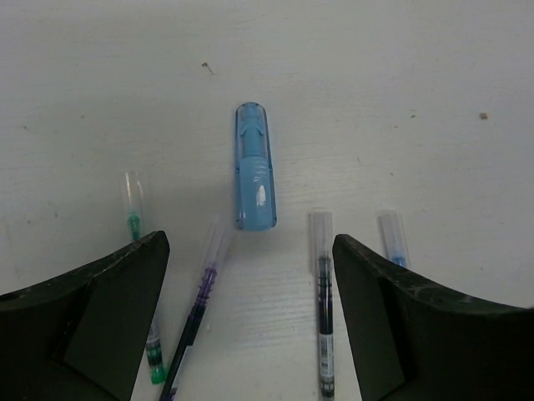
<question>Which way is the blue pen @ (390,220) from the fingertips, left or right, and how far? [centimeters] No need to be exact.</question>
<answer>10 to the right</answer>
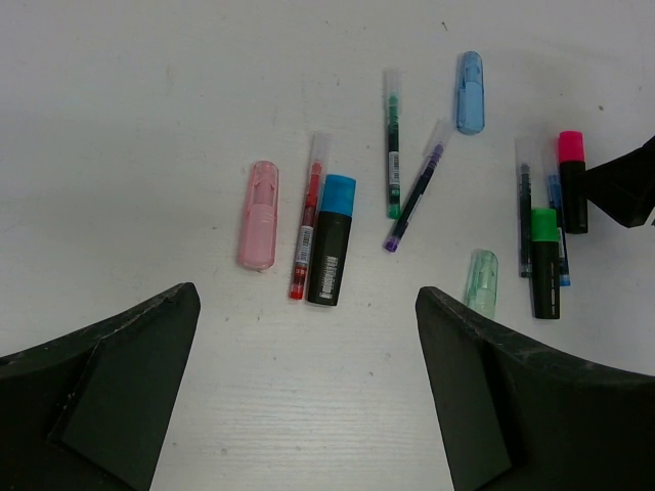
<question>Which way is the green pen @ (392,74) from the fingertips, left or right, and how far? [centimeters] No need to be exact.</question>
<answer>7 to the right</answer>
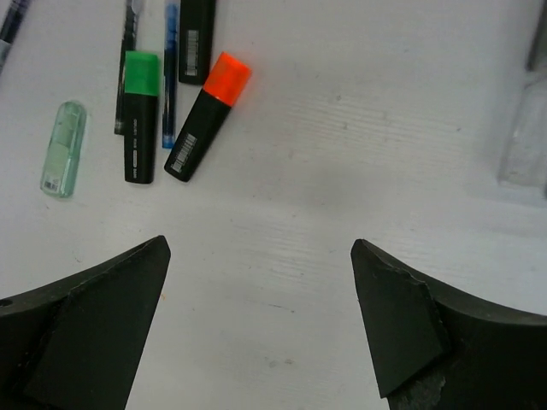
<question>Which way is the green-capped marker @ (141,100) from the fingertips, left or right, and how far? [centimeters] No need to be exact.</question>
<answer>10 to the left</answer>
